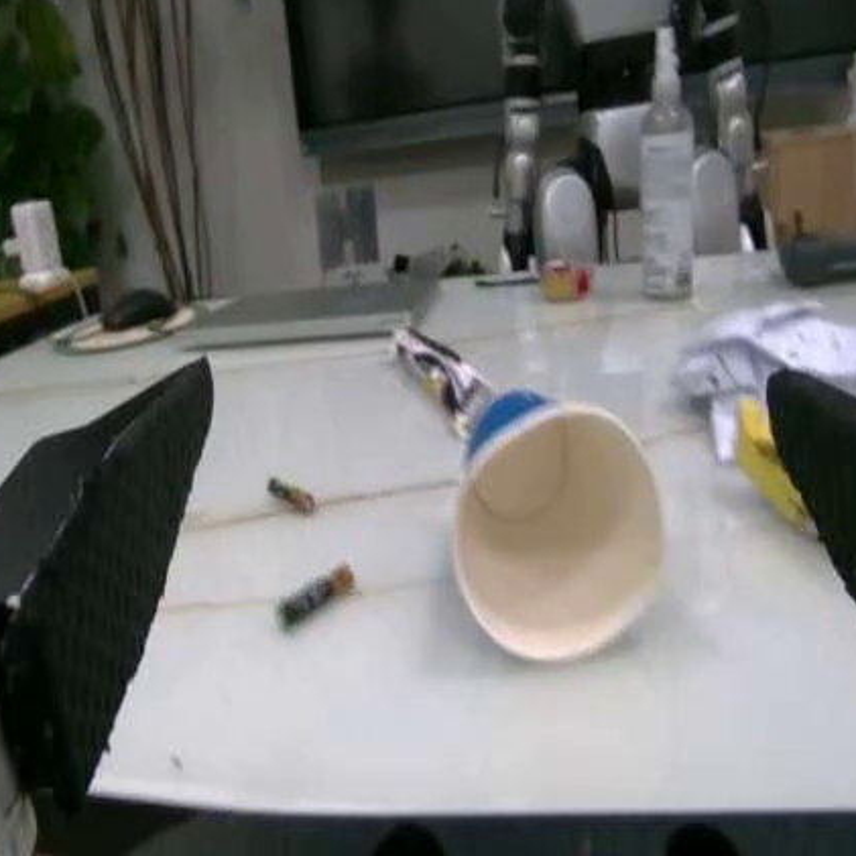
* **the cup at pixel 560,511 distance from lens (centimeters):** 29.3
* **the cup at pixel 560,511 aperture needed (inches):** 3.6
